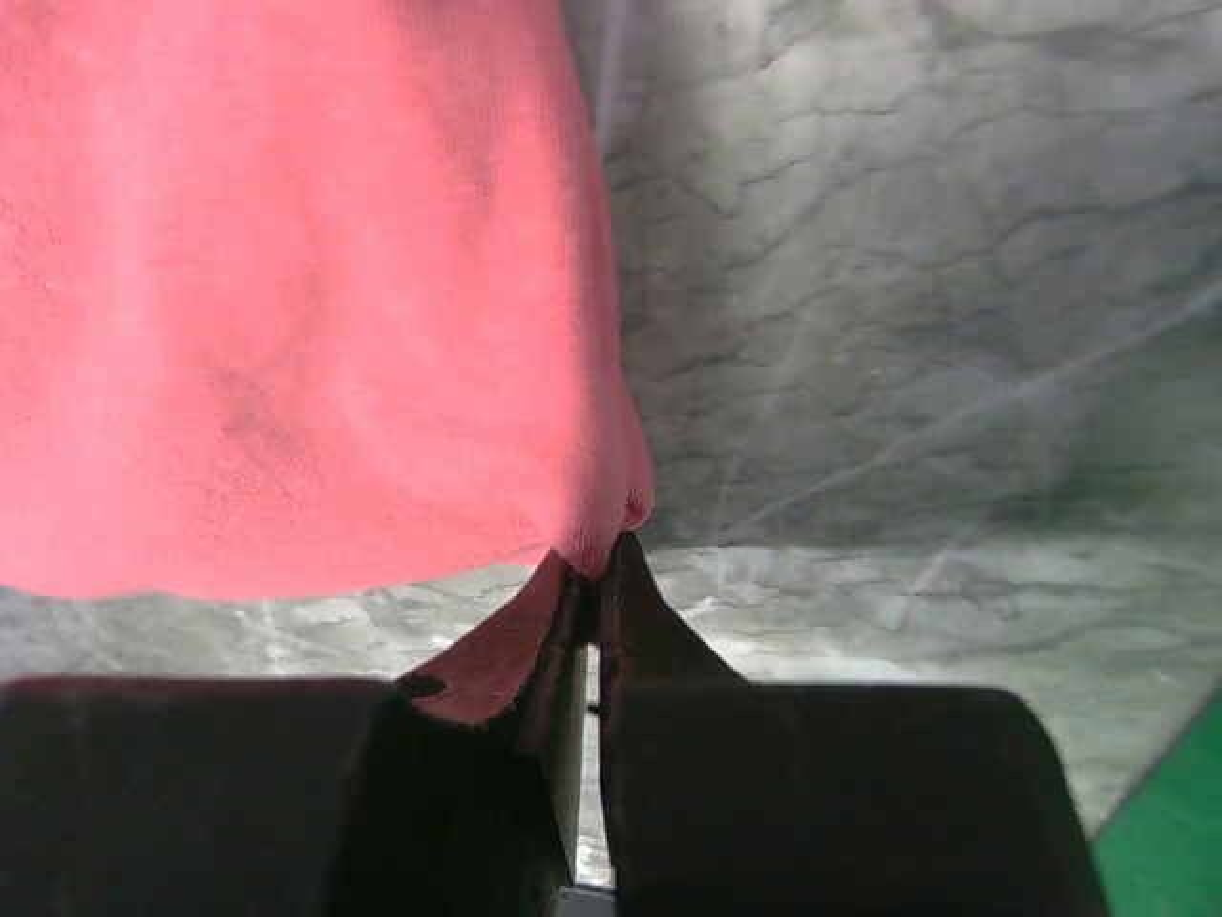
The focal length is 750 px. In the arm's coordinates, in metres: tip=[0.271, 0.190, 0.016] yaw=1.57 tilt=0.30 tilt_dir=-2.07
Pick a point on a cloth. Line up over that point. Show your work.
Cloth: at (312, 335)
Going straight down, the gripper lands at: (607, 527)
Offset right in the picture ≈ -0.046 m
Offset up in the picture ≈ 0.046 m
Picture right, in the arm's axes = (cos(yaw), sin(yaw)) = (cos(1.57), sin(1.57)) = (0.001, 1.000)
Picture up, in the arm's axes = (-sin(yaw), cos(yaw)) = (-1.000, 0.001)
Move = offset right · picture right + offset up · picture up = -0.046 · (0.001, 1.000) + 0.046 · (-1.000, 0.001) = (-0.046, -0.046) m
Target = tip + move = (0.271, 0.190) + (-0.046, -0.046) = (0.225, 0.144) m
Length of the move = √((-0.046)² + (-0.046)²) = 0.065 m
Lined up before moving (within 0.02 m)? 0.065 ≥ 0.02, so no
